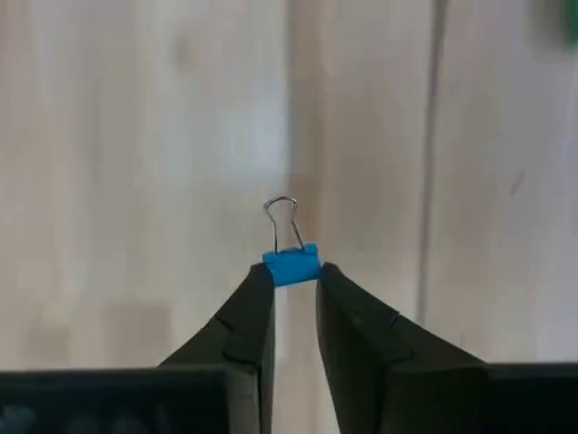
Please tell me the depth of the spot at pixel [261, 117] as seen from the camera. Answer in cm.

12.7

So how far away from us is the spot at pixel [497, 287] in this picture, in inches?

5.1

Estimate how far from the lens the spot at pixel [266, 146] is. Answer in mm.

129

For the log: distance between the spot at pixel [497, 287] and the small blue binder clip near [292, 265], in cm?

7.5

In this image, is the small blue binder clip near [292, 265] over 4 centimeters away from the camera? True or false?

true

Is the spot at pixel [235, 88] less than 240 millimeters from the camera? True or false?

true

